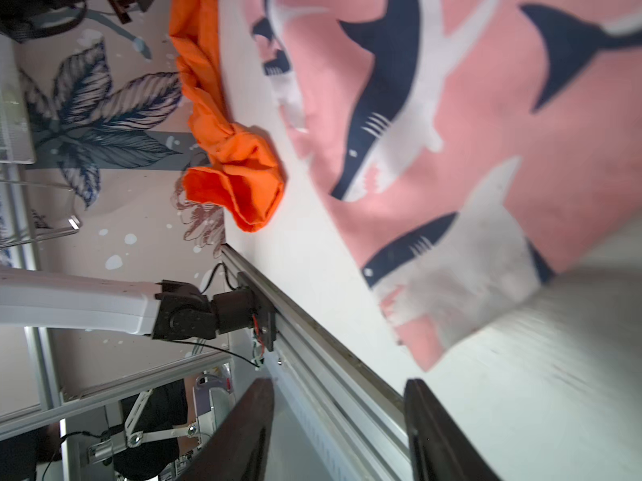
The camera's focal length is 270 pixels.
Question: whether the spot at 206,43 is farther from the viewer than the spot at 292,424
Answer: Yes.

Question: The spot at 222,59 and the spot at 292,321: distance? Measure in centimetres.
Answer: I get 47.1 cm.

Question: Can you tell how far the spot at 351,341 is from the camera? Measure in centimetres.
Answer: It's 23.4 cm away.

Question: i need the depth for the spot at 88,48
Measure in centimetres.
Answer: Maybe 55.5 cm.

